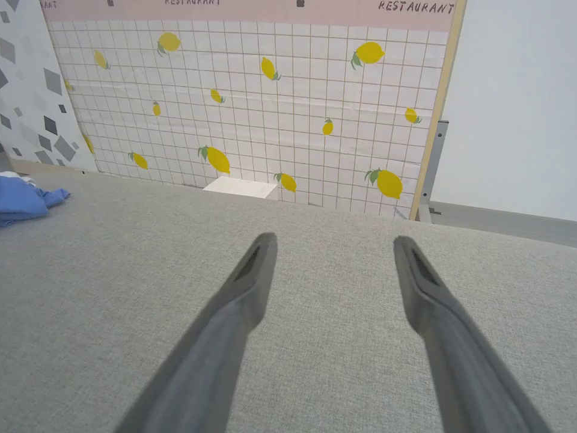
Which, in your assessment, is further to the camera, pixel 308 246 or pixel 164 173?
pixel 164 173

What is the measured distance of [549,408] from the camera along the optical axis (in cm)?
18.5

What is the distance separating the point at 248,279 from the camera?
0.302 ft

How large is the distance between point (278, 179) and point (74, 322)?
2.554ft

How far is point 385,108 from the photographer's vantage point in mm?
772

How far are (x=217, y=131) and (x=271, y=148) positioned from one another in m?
0.19

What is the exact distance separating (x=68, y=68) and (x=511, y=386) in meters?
1.39

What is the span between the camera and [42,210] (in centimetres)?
42.0

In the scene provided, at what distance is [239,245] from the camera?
0.36 meters

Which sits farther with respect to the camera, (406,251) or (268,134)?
(268,134)

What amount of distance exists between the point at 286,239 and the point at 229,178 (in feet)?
2.47

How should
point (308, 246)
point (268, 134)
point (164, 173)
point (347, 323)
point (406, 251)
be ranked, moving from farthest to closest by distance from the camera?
1. point (164, 173)
2. point (268, 134)
3. point (308, 246)
4. point (347, 323)
5. point (406, 251)

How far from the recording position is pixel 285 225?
15.66 inches

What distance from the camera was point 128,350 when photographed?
245 mm

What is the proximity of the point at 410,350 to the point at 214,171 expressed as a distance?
3.140 feet

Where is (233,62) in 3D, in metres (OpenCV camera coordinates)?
(-0.155, -0.439, 0.860)

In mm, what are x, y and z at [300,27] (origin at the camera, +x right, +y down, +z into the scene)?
(32, -486, 754)

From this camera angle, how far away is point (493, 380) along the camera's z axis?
5.3cm

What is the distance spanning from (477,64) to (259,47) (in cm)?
61.8

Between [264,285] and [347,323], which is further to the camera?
[347,323]

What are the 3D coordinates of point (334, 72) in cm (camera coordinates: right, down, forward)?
(12.3, -38.4, 77.6)

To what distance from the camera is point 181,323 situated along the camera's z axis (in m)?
0.26

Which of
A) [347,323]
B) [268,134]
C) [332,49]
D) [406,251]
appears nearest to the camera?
[406,251]
